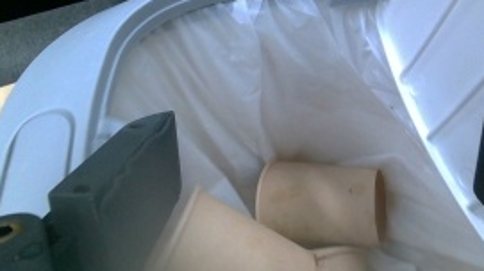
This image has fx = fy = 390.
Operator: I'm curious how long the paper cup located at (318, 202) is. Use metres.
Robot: 0.089m.
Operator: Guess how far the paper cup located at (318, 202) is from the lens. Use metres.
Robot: 0.266m.
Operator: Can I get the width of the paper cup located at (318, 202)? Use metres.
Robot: 0.056m.
